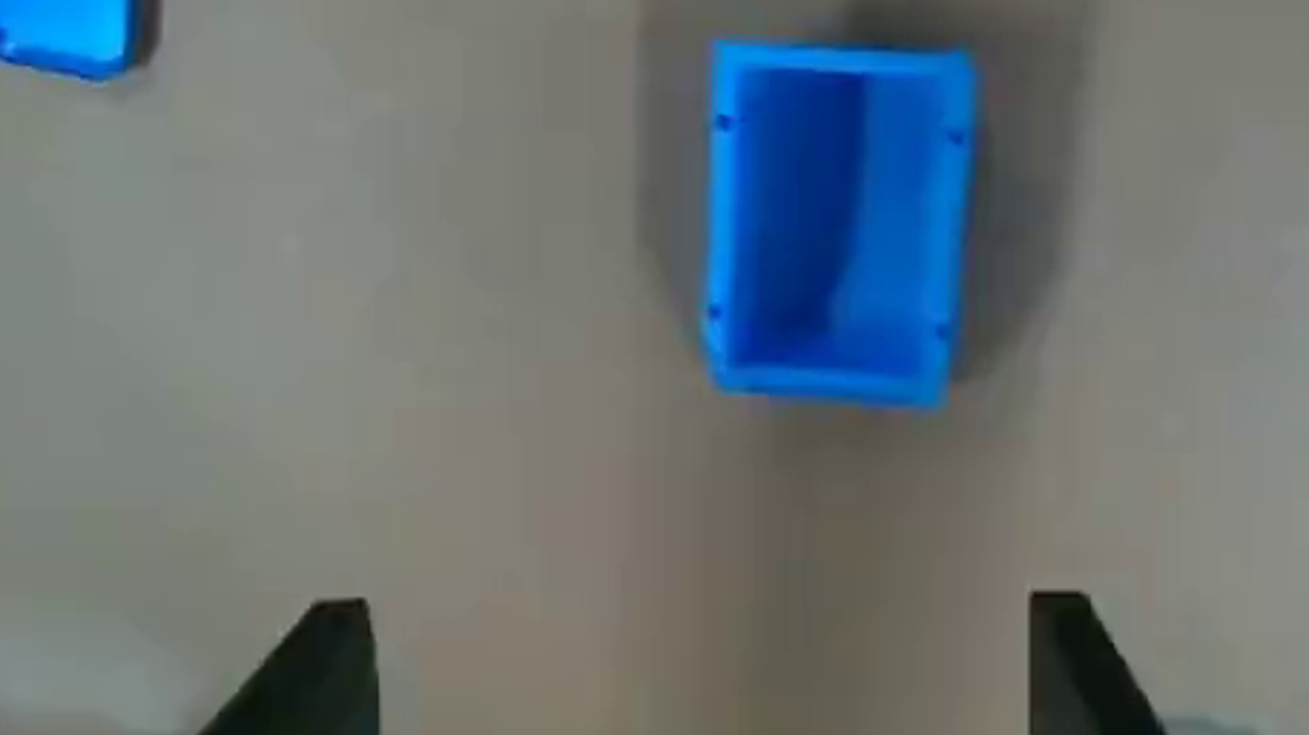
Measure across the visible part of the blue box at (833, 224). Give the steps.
Real span ≈ 11.4 cm
Edge pixels: (709, 219), (964, 230)
Span in the image = √((964 − 709)² + (230 − 219)²) = 255 px
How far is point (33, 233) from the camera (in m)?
0.633
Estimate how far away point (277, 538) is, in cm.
65.3
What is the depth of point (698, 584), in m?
0.626
